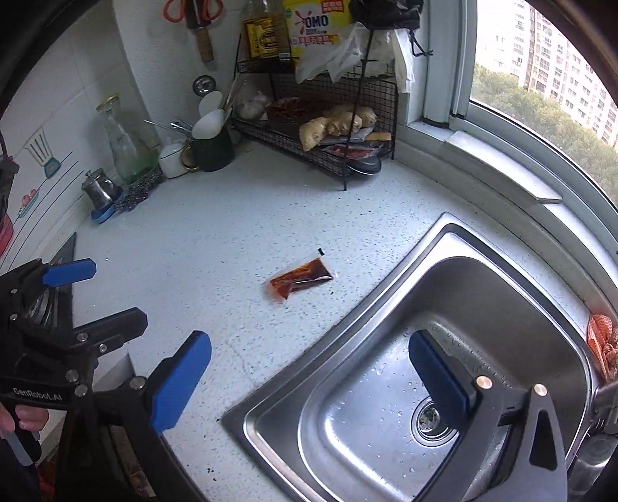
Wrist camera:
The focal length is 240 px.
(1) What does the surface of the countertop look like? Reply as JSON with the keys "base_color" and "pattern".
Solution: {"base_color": "white", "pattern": "speckled"}
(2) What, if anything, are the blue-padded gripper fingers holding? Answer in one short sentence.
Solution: The gripper fingers aren't holding anything.
(3) Estimate how far from the lens the point at (x=305, y=333) is. Report lengths in m. Just the number.
Solution: 0.240
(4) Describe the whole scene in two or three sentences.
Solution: This is a kitchen corner with a pale countertop, a stainless steel sink and a window looking out on trees and a tall building. A small clear packet of reddish-brown contents lies on the counter, and a black wire rack holding various items stands in the back corner. Black gripper arms with blue pads reach into view from the left and the bottom.
(5) Camera-to-steel sink @ (x=483, y=294) range? Report lengths in m. Just the number.
Solution: 0.294
